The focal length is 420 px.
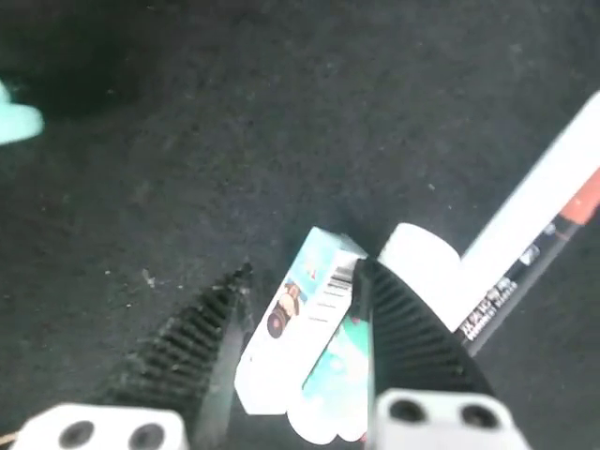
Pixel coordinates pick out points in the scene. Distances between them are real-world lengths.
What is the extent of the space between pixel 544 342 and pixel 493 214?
55 millimetres

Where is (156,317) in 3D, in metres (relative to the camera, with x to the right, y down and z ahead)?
(-0.047, 0.034, 0.145)

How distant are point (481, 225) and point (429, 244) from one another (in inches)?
0.71

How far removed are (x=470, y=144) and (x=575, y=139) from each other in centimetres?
2.7

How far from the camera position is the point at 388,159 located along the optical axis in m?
0.12

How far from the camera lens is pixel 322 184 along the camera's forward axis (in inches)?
4.86

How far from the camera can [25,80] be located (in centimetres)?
11.2

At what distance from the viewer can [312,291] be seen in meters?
0.13

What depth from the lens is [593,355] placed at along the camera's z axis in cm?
14.9

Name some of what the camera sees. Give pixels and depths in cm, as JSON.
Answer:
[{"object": "white marker", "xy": [521, 219], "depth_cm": 12.3}, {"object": "small box", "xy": [305, 348], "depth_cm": 13.5}]

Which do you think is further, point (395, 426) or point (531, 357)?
point (531, 357)

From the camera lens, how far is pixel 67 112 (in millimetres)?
116

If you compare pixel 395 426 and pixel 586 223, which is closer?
pixel 395 426

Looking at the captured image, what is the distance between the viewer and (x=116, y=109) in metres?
0.12

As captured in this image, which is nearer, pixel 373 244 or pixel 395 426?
pixel 395 426

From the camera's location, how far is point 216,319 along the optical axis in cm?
10.6

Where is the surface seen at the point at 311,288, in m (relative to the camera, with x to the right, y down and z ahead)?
(0.005, 0.021, 0.127)
